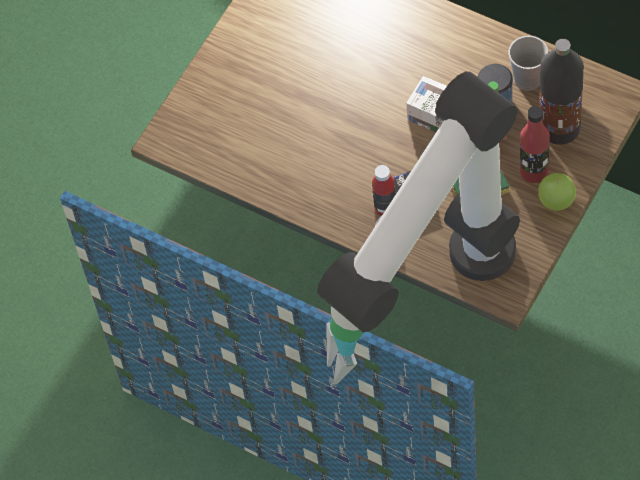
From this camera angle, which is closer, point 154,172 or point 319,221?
point 319,221

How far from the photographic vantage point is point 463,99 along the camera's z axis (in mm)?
4350

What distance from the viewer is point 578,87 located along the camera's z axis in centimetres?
482.6

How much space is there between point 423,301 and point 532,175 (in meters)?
0.86

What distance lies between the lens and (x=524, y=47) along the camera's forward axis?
5.03 m

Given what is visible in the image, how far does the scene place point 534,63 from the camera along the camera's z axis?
5069mm

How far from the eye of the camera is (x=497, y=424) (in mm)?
5544

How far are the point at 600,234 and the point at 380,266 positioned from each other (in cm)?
149.1

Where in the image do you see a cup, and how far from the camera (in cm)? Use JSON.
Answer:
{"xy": [527, 61], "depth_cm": 507.0}

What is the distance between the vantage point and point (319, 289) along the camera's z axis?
4434mm

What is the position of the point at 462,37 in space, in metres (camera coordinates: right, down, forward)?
(0.309, -0.439, 5.142)

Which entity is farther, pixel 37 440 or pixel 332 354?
pixel 37 440

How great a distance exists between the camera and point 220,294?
4.84 m

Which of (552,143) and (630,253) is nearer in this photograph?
(552,143)

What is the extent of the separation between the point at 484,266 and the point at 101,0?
1.79 meters

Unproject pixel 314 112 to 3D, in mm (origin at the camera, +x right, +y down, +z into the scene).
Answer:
(-12, -273, 5075)

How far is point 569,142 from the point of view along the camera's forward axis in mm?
4993

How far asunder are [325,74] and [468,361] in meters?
0.89
